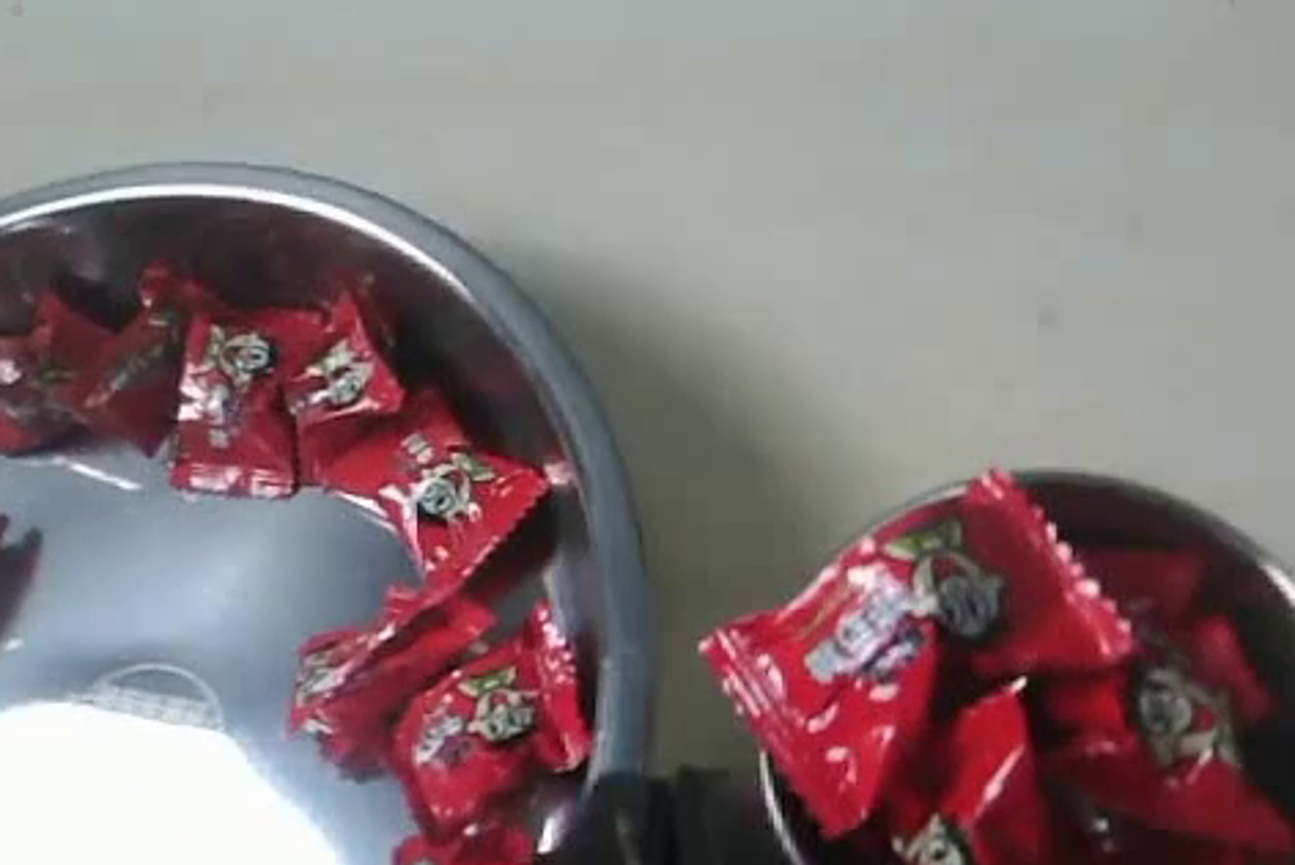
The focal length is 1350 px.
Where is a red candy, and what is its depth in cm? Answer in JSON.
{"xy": [500, 723], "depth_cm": 23.3}
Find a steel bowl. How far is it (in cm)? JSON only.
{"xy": [78, 827], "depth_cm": 26.4}
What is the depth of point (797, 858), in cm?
15.4
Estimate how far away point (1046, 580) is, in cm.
15.4
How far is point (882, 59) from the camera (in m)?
0.301
